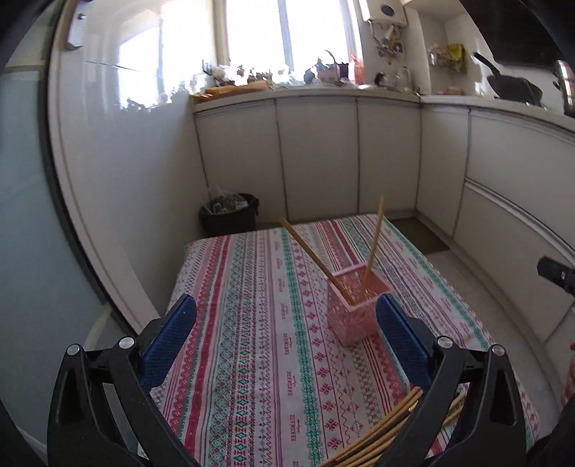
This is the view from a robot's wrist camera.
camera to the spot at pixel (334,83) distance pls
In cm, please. 120.3 cm.
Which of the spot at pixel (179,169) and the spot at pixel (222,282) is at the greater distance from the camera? The spot at pixel (179,169).
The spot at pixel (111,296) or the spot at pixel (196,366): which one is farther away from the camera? The spot at pixel (196,366).
